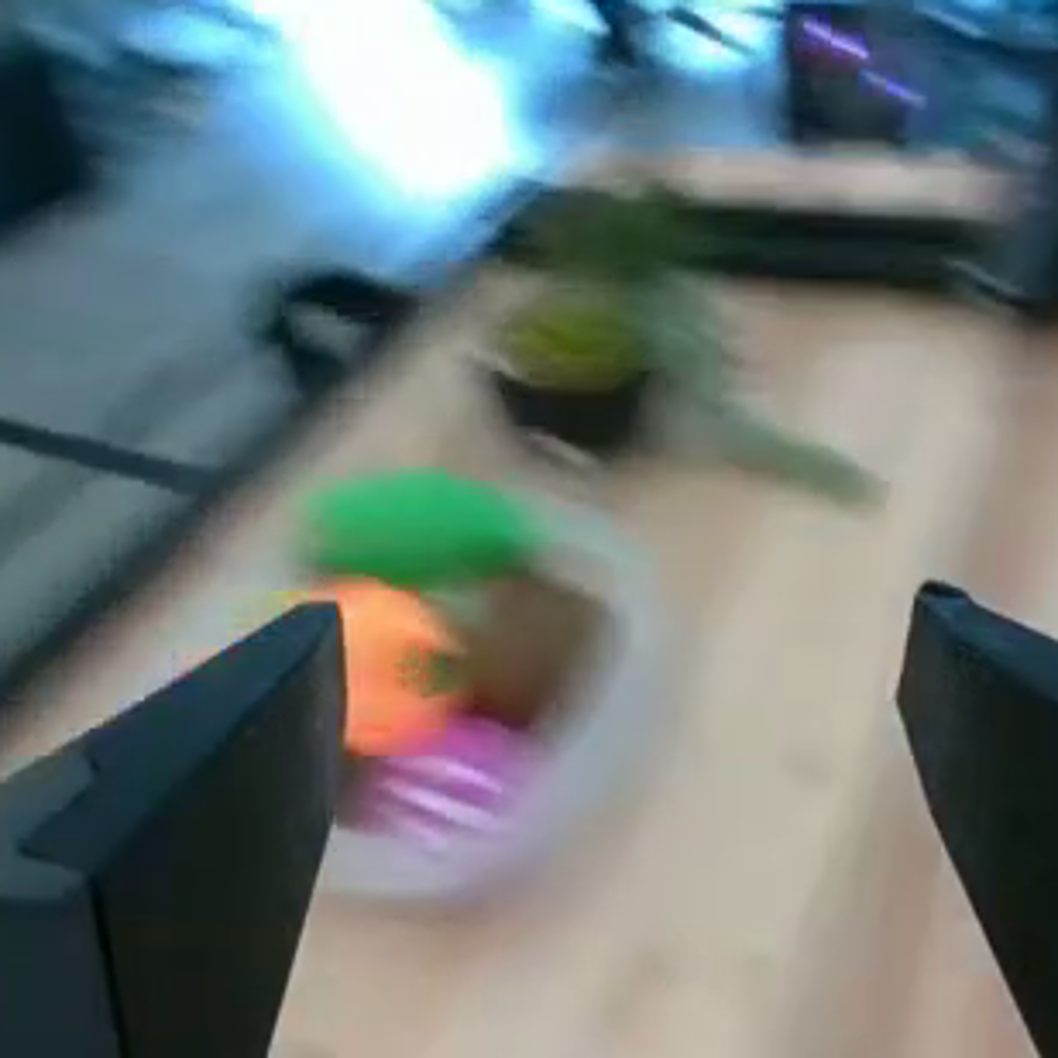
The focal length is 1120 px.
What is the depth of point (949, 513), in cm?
47.2
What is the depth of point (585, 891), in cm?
35.6
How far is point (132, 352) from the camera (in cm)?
256.9
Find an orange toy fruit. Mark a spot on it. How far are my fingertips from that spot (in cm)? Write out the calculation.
Where the fingertips would meet: at (615, 646), depth ≈ 11.0 cm
Orange toy fruit: at (400, 644), depth ≈ 35.2 cm
Forward = object depth - fingertip depth = 35.2 - 11.0 = 24.2 cm
Right of the fingertips ≈ -4.6 cm
Down from the fingertips ≈ 4.2 cm
Straight-line distance = √(forward² + right² + down²) = √(24.2² + (-4.6)² + 4.2²) = 25.0 cm
